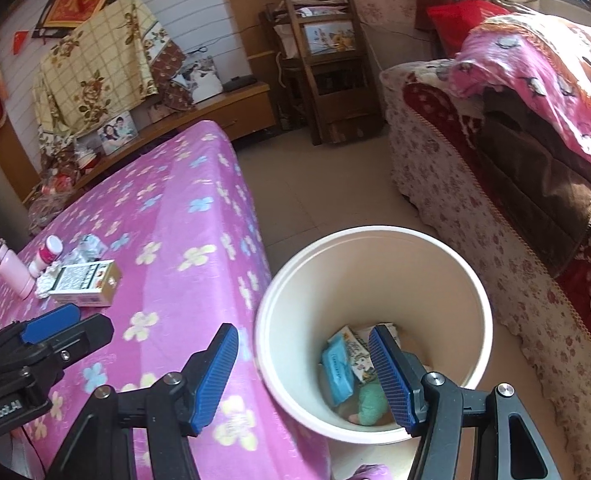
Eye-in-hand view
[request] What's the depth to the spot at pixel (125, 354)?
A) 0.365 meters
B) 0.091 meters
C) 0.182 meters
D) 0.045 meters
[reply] C
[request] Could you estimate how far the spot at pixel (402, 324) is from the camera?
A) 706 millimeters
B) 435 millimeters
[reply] B
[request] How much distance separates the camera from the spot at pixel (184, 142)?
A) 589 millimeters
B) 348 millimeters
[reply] A
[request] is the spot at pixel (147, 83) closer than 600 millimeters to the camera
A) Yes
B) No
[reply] B
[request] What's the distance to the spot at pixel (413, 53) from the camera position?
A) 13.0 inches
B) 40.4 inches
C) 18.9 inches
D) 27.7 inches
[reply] B
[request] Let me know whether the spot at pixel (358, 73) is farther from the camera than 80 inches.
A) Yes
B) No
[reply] B
